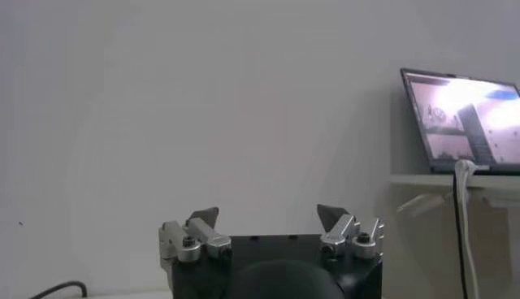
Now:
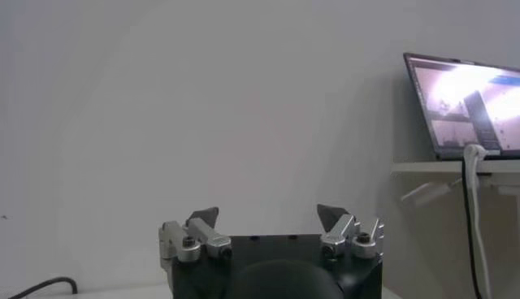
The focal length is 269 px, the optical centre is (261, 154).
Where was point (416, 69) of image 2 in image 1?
[412, 84]
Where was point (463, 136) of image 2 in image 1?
[458, 150]
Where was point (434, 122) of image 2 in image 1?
[429, 135]
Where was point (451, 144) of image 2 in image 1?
[445, 157]
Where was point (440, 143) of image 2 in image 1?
[435, 156]
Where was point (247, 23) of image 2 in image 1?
[250, 40]
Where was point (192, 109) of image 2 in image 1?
[197, 122]
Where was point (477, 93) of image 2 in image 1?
[471, 107]
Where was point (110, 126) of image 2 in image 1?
[119, 138]
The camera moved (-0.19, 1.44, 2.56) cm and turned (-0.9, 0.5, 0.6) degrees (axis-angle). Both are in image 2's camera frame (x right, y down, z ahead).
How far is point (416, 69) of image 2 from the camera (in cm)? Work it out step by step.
Match in image 1: (412, 84)
Lens distortion: small
With the camera's turn undone = (412, 84) rotated by (0.9, -0.5, -0.6) degrees = (409, 78)
Shift in y = 78 − 69 = 9 px, too small to triangulate
Estimated depth ≈ 64.0 cm
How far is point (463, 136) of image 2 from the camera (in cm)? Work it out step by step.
Match in image 1: (458, 150)
Lens distortion: small
With the camera's turn undone = (458, 150) rotated by (0.9, -0.5, -0.6) degrees = (454, 144)
Shift in x = 454 − 463 = -9 px, too small to triangulate
Estimated depth ≈ 59.0 cm
